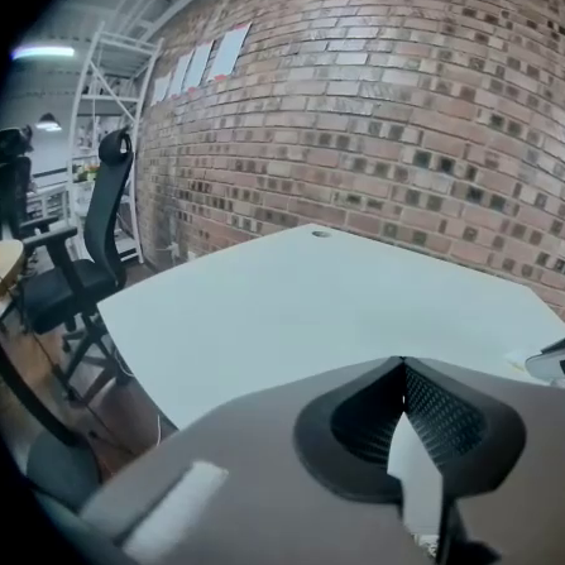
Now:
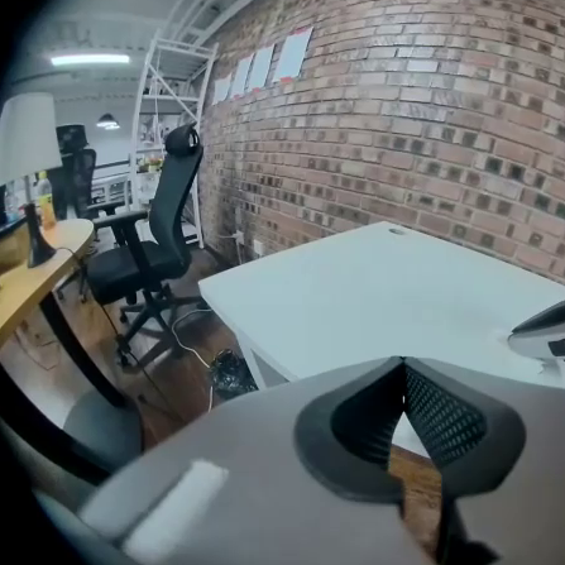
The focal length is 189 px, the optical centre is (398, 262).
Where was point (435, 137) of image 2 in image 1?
[361, 131]
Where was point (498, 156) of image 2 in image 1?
[427, 148]
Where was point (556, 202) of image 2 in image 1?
[490, 194]
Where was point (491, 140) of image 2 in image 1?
[419, 132]
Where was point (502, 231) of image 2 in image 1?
[434, 228]
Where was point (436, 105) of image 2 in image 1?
[363, 98]
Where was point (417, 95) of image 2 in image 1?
[344, 88]
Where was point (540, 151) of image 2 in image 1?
[471, 141]
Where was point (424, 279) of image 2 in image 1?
[327, 286]
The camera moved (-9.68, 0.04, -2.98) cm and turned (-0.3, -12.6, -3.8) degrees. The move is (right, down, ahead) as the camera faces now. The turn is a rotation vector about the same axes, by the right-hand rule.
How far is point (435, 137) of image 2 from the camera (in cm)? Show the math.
Match in image 1: (361, 131)
Lens distortion: too large to triangulate
Depth by eye ≈ 56.1 cm
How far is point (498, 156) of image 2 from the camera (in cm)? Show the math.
Match in image 1: (427, 148)
Lens distortion: too large to triangulate
Depth by eye ≈ 51.5 cm
